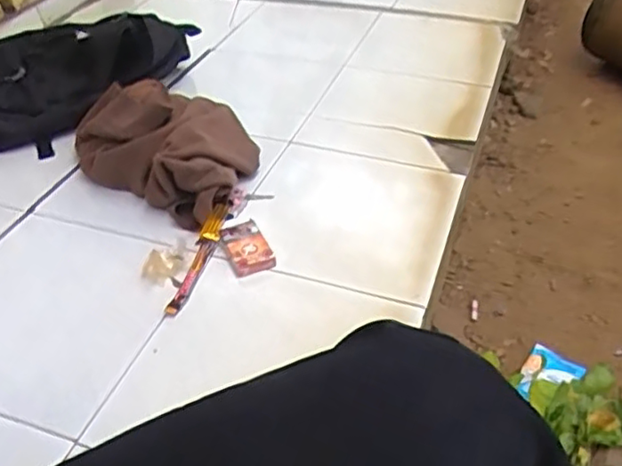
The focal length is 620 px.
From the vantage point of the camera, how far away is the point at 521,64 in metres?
1.63

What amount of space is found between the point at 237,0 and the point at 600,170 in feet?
3.09

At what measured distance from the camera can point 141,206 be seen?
3.092 ft

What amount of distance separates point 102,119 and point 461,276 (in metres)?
0.64

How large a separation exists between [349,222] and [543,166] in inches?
19.28

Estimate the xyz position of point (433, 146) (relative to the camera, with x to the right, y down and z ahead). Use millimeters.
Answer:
(216, -153, 1097)

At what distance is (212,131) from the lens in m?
0.94

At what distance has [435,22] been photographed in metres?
1.44

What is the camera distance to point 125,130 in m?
0.90

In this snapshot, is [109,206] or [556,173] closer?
[109,206]

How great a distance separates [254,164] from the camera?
0.98 m

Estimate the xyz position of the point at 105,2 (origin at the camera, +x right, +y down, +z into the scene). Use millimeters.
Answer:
(-516, -580, 1564)

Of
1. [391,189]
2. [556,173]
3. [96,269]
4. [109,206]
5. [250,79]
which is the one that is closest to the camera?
[96,269]

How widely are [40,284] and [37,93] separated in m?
0.44

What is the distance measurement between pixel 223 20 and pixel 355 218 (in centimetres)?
71.9

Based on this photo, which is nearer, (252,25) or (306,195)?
(306,195)

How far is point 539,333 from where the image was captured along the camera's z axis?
100.0 centimetres

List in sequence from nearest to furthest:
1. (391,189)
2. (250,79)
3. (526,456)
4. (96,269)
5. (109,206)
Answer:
(526,456) < (96,269) < (109,206) < (391,189) < (250,79)

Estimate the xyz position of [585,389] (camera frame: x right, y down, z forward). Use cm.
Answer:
(36.9, 21.1, 83.9)

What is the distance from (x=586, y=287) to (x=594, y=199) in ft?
0.88

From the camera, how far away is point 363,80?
1378 millimetres

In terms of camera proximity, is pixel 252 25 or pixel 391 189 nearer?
pixel 391 189

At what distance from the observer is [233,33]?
1.52m
